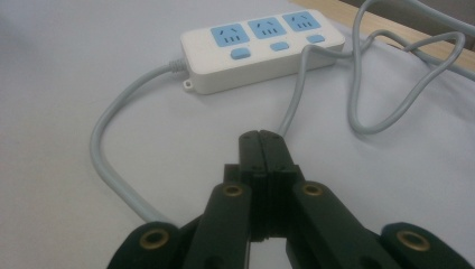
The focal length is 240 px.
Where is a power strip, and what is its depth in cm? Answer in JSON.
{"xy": [262, 47], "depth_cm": 24.4}
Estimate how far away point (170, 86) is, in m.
0.252
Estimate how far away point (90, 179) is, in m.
0.195
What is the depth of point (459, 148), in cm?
21.7
